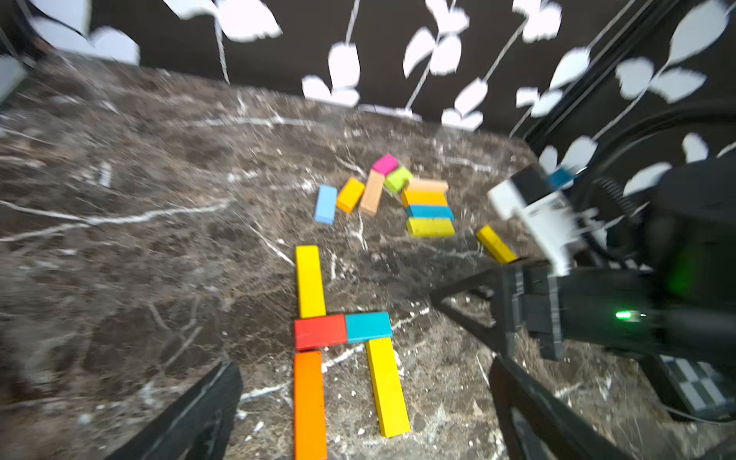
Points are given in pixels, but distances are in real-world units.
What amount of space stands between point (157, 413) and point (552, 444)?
306 mm

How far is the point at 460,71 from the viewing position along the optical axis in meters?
0.65

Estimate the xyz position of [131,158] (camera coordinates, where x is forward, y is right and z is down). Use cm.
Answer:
(36.0, -32.2, -8.5)

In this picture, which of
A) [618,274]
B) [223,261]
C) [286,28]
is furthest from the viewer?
[286,28]

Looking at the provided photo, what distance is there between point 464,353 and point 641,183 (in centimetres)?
64.7

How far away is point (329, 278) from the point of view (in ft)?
1.17

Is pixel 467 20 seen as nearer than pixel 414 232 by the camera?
No

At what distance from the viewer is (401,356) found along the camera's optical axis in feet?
1.09

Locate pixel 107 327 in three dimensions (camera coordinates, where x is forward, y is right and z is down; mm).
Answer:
(254, -251, 97)

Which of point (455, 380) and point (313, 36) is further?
point (313, 36)

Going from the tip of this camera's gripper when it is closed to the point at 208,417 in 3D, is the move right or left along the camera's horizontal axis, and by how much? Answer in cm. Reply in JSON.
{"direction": "left", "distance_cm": 4.6}

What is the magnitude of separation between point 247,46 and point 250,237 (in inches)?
15.17

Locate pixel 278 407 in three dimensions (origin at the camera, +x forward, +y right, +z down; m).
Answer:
(0.263, -0.085, 0.176)

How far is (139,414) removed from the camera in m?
0.23

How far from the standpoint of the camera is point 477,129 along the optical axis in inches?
31.50

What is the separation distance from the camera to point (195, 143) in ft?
1.34

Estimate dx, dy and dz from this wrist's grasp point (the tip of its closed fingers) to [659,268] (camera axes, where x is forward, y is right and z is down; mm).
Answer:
(64, 184, -24)

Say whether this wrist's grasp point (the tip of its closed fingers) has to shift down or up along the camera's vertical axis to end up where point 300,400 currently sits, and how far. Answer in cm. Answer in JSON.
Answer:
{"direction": "down", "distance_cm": 11.7}

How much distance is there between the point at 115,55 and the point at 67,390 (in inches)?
20.87

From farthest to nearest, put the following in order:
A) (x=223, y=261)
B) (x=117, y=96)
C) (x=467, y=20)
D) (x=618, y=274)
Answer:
1. (x=467, y=20)
2. (x=117, y=96)
3. (x=223, y=261)
4. (x=618, y=274)

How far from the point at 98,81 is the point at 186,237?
320mm

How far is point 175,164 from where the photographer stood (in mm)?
378

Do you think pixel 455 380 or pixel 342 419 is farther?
pixel 455 380

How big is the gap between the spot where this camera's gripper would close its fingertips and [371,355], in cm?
23.2

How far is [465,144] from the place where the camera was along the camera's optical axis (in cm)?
69.2

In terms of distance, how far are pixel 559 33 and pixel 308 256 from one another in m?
0.77

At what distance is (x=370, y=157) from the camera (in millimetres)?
530
